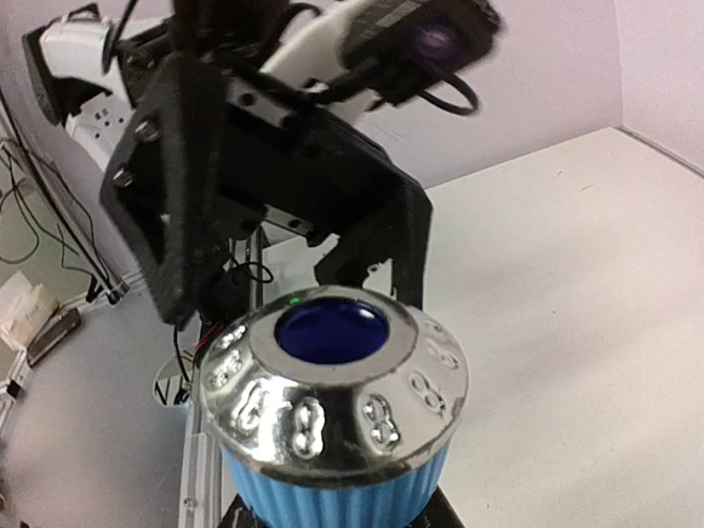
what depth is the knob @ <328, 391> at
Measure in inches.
2.2 in

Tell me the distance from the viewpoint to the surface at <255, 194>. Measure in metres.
0.174 m

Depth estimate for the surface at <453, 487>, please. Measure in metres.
0.309 m

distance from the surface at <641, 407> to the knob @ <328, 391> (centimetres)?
37.4 cm

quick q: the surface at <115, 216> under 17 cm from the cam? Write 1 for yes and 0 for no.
1

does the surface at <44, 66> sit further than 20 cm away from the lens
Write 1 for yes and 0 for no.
1

